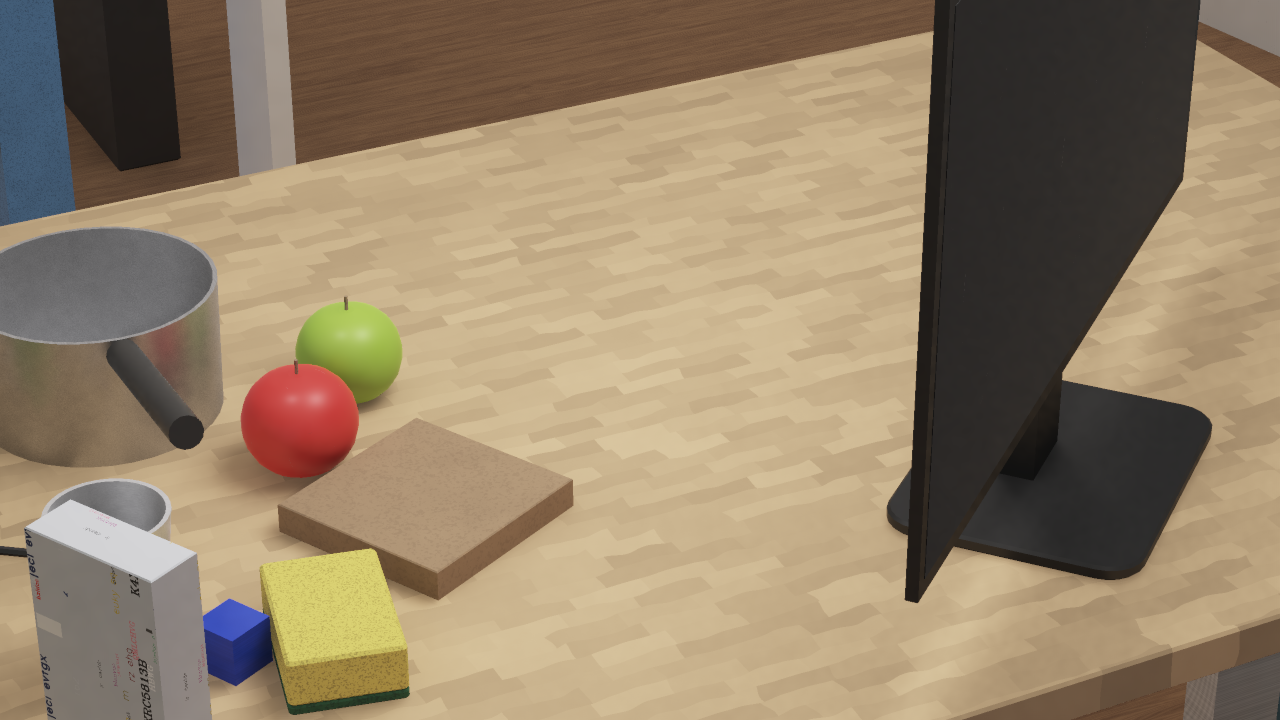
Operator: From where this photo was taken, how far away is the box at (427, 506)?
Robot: About 6.1ft.
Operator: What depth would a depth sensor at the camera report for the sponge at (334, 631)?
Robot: About 5.6ft.
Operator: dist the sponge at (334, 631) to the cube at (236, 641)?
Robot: About 0.2ft.
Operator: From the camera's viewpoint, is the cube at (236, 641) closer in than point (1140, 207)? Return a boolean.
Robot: True
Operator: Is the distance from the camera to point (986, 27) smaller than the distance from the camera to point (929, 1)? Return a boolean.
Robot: True
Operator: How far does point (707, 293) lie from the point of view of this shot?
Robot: About 7.1ft.
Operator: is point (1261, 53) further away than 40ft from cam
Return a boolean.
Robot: False
